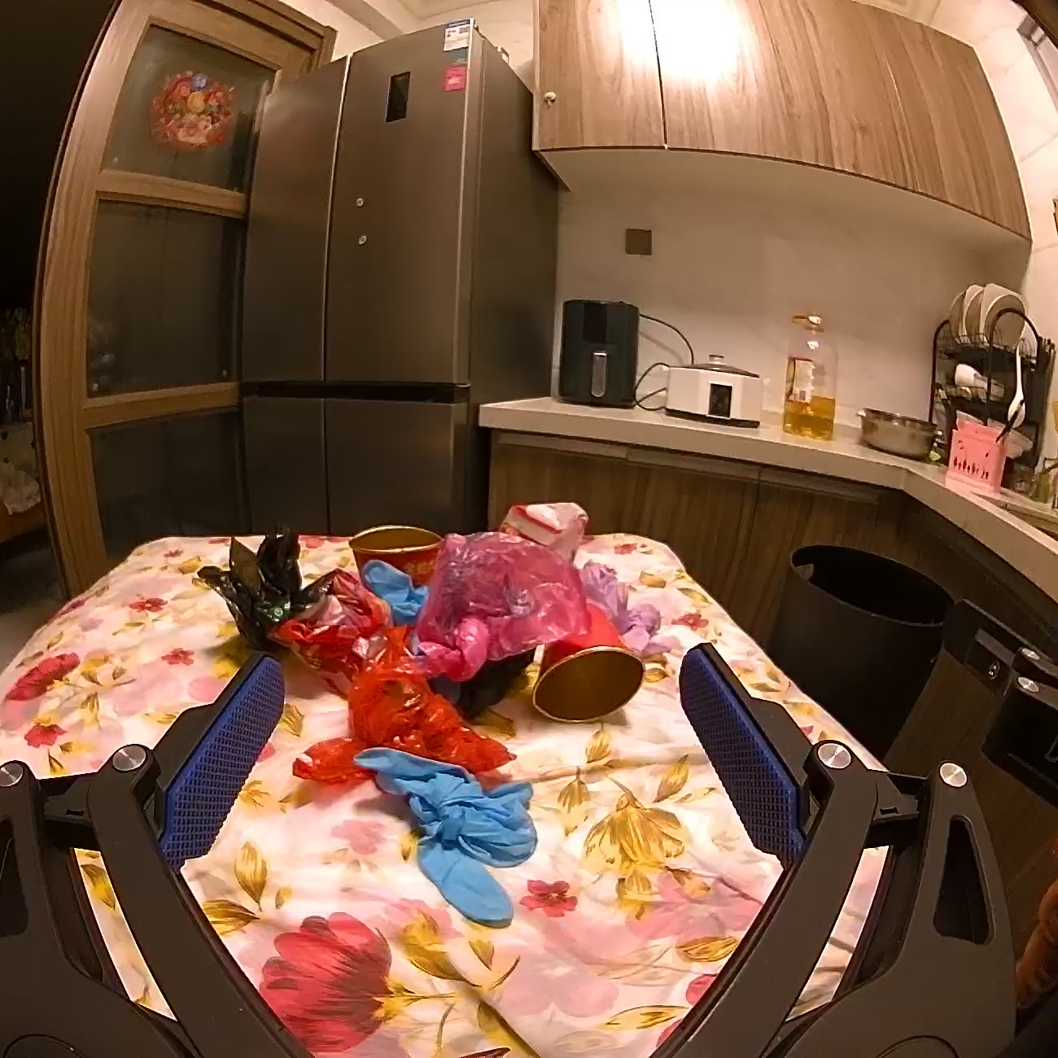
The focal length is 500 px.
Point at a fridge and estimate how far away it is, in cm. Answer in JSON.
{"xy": [400, 251], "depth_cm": 96.3}
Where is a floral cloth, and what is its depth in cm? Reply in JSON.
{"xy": [644, 883], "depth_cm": 21.5}
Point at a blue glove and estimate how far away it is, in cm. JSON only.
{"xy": [472, 828], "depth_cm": 23.2}
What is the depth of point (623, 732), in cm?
32.7
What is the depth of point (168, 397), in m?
1.103
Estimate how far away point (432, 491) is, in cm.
108.7
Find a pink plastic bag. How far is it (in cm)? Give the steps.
Pixel: (504, 596)
Edges: (420, 615), (579, 581)
Size in pixels = √((579 - 420)² + (615 - 581)²) = 163 px
Physical size ≈ 10.8 cm
Depth = focal length × physical size / size in pixels = 500 × 10.8 / 163 = 33.1 cm
